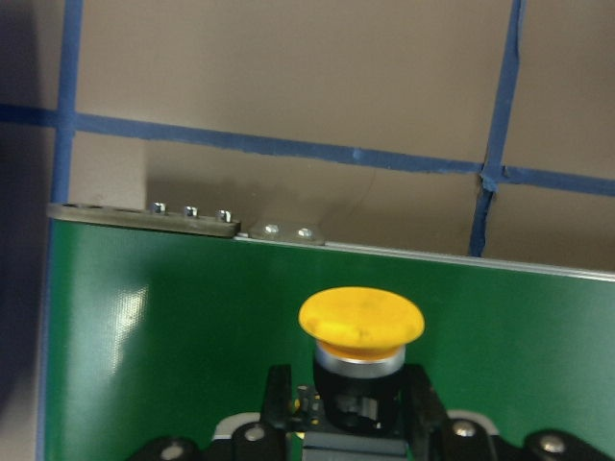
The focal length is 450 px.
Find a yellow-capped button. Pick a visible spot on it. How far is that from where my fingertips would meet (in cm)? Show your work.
Where the fingertips would meet: pixel (344, 392), depth ≈ 16.0 cm
Yellow-capped button: pixel (359, 322), depth ≈ 13.9 cm
Forward = object depth - fingertip depth = 13.9 - 16.0 = -2.1 cm
Right of the fingertips ≈ 0.3 cm
Down from the fingertips ≈ -2.9 cm
Total distance = √(forward² + right² + down²) = √((-2.1)² + 0.3² + (-2.9)²) = 3.6 cm
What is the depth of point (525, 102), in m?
0.254
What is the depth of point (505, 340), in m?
0.202
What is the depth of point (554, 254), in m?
0.263
